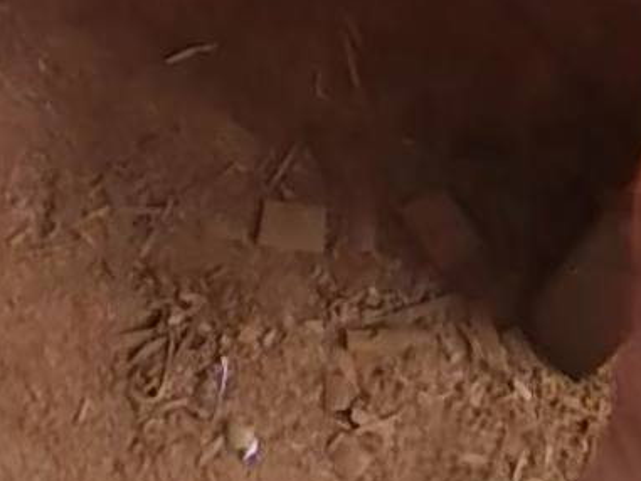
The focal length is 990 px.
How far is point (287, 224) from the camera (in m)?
0.741
